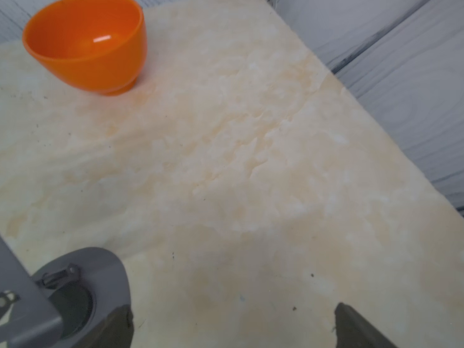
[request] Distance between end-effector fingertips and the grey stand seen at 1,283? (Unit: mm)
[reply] 91 mm
